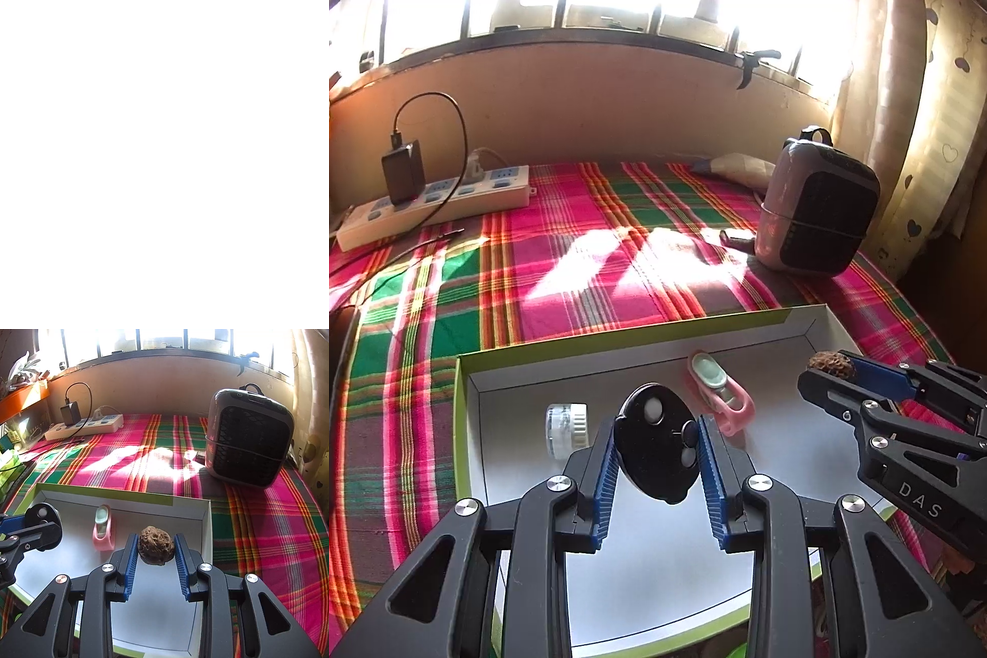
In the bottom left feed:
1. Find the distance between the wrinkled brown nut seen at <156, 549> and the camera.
That's 4.0in.
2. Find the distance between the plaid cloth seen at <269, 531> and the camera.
That's 6.5in.
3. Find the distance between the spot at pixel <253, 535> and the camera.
That's 6.4in.
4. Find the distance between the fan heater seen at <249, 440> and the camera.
That's 6.4in.
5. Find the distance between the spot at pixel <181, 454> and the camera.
That's 10.9in.
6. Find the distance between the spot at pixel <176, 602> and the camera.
That's 4.6in.
